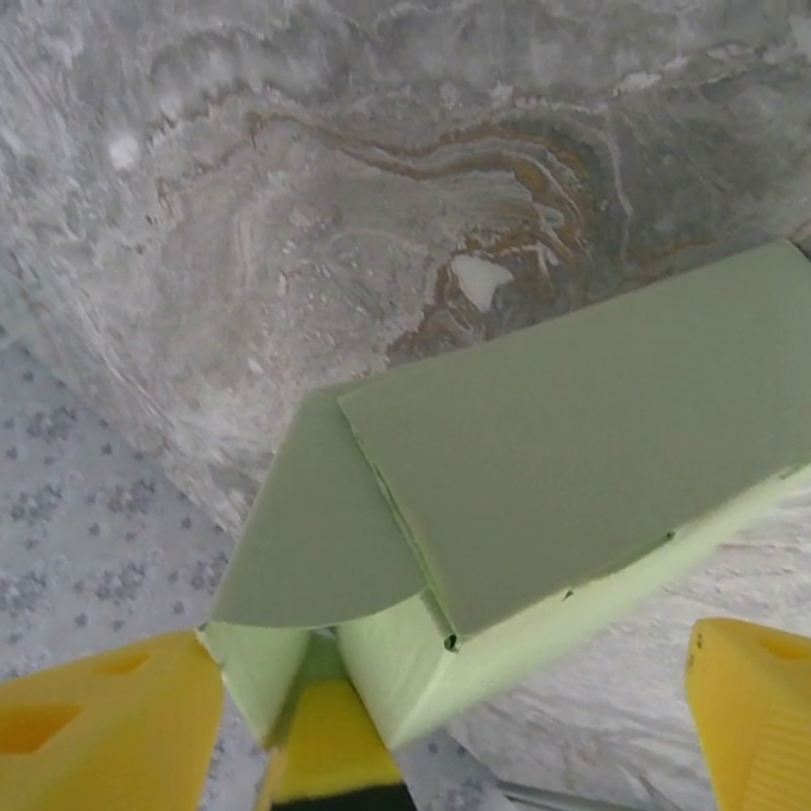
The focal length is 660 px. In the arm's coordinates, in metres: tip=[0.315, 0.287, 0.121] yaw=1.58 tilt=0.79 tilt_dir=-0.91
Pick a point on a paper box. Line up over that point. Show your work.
Paper box: pixel (614, 423)
Spot straight below the gripper: (745, 273)
Gap right in the image ~ 0.000 m
Gap up in the image ~ 0.012 m, ignoring height (the point only appears below the landing spot because of the viewpoint)
Image right, in the arm's axes = (cos(yaw), sin(yaw)) = (cos(1.58), sin(1.58)) = (-0.009, 1.000)
Image up, in the arm's axes = (-sin(yaw), cos(yaw)) = (-1.000, -0.009)
Move = gap right * image right + gap up * image up = 0.000 * (-0.009, 1.000) + 0.012 * (-1.000, -0.009) = (-0.012, 0.000) m
Target = tip + move = (0.315, 0.287) + (-0.012, 0.000) = (0.303, 0.287) m
Distance to move = sqrt((-0.012)**2 + 0.000**2) = 0.012 m
Already lined up (within 0.02 m)? 0.012 < 0.02, so yes
